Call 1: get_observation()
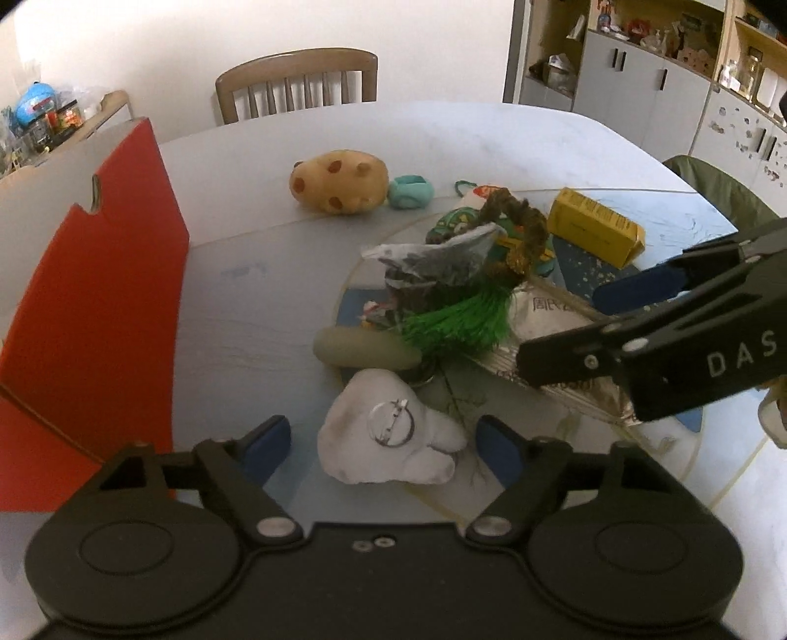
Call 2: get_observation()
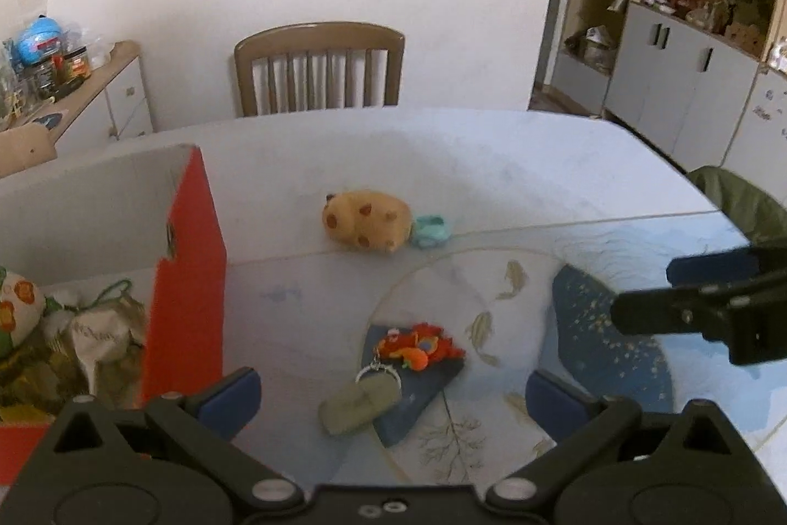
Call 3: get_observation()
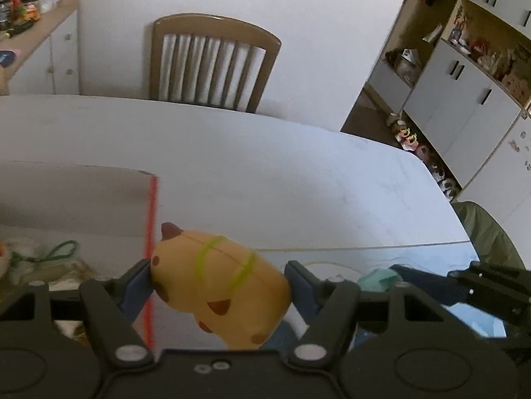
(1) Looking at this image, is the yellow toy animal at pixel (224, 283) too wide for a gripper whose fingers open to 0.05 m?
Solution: No.
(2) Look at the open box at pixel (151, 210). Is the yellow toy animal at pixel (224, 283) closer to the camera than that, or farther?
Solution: Closer.
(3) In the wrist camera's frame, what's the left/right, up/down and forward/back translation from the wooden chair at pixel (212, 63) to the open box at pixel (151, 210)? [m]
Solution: Left: 0.024 m, then down: 0.506 m, then back: 0.814 m.
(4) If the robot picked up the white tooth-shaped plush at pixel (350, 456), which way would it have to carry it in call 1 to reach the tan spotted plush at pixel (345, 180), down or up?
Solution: Up.
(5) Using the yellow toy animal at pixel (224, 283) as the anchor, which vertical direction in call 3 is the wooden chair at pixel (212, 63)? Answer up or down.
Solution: Up.
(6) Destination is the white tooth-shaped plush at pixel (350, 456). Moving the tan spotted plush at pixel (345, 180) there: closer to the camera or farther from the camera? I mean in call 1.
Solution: Closer.
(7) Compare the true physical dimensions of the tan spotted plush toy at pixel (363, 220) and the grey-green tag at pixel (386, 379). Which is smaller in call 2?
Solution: The grey-green tag.
